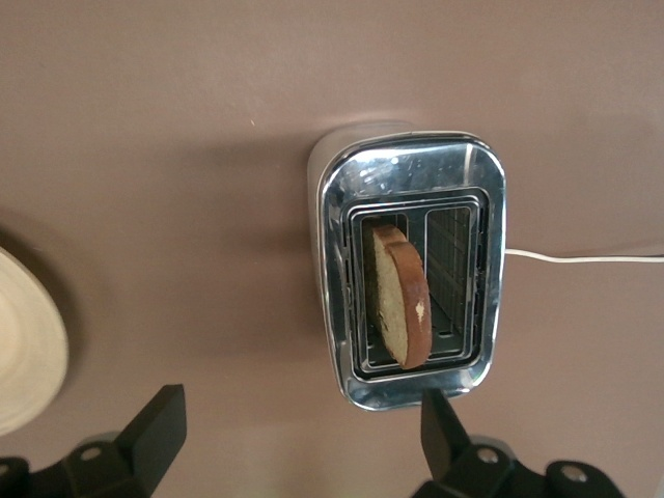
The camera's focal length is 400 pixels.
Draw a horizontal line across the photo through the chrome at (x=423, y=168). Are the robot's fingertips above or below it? below
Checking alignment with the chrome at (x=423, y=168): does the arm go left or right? right
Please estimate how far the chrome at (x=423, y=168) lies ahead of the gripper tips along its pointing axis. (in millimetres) about 153 millimetres
